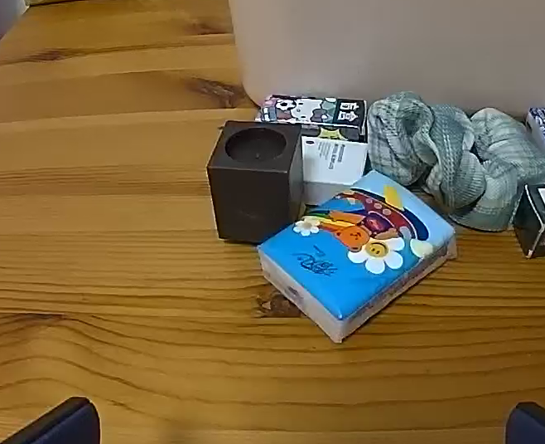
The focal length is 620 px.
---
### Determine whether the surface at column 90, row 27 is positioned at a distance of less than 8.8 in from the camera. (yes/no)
no

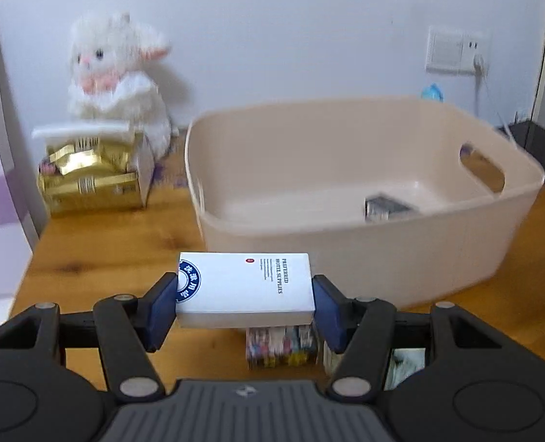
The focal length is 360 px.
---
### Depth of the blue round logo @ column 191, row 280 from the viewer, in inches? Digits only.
5.7

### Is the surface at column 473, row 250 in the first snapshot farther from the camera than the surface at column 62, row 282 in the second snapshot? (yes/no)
no

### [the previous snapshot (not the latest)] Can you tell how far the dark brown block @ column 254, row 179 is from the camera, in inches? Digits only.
9.3

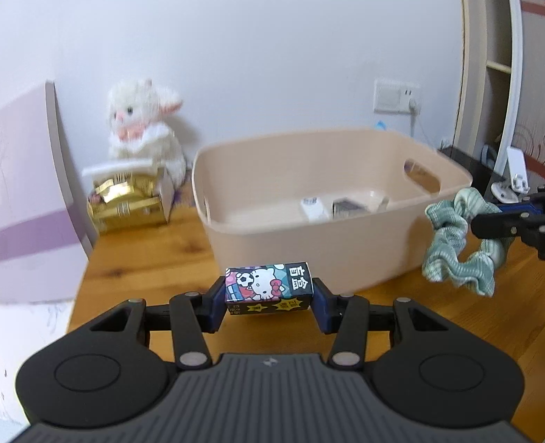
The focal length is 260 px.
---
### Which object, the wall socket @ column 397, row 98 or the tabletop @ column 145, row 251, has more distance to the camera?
wall socket

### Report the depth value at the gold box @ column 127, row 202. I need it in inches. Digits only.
14.2

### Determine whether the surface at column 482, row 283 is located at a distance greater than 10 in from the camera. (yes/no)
no

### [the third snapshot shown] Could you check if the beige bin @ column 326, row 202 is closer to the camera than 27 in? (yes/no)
yes

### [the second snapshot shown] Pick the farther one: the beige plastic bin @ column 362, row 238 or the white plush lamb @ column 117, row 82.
white plush lamb

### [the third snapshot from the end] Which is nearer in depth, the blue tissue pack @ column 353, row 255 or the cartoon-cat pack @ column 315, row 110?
blue tissue pack

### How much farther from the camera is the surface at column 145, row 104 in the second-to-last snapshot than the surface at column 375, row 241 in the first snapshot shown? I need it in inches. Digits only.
8.7

